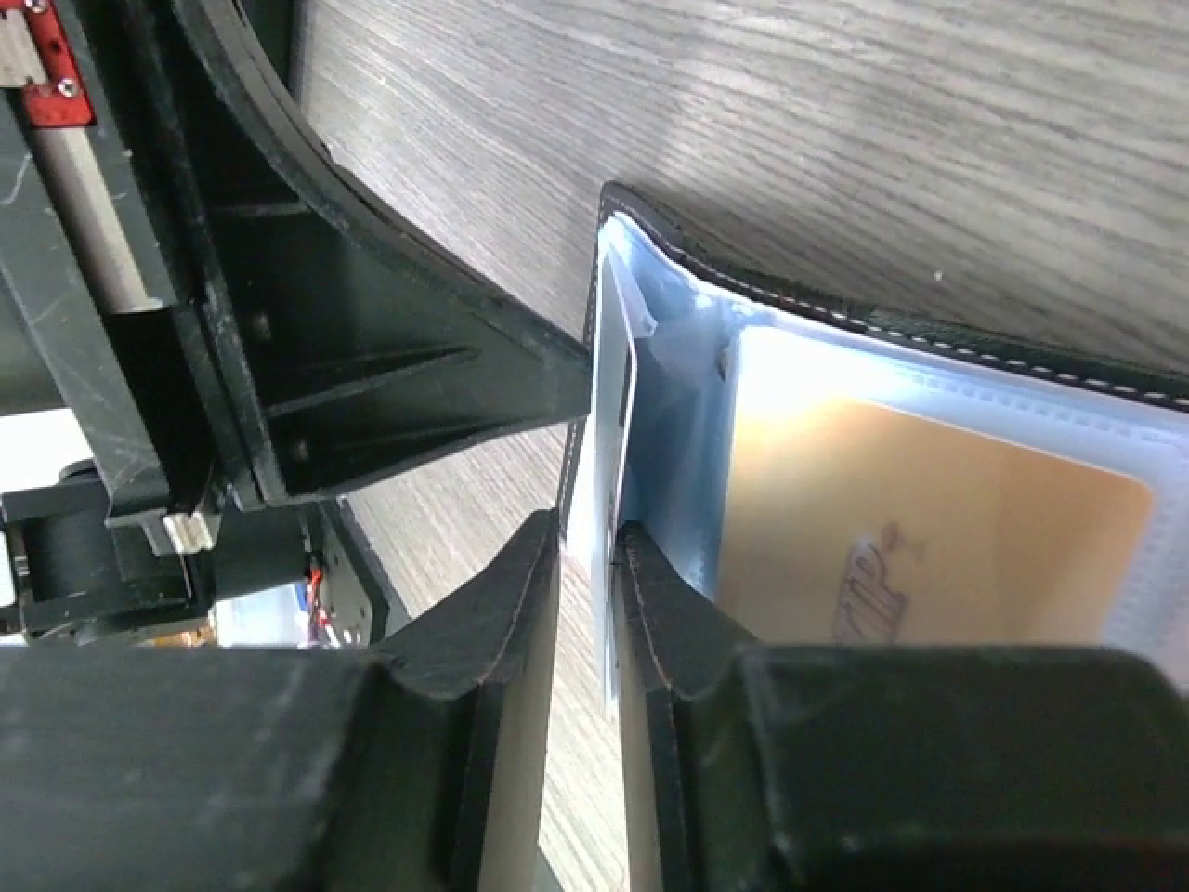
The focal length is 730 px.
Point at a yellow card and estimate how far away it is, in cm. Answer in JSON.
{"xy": [881, 524], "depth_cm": 11.8}
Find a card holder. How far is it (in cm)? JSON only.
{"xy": [857, 472], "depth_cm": 11.9}
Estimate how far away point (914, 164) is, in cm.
12.0
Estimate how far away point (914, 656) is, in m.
0.035
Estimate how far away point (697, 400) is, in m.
0.143
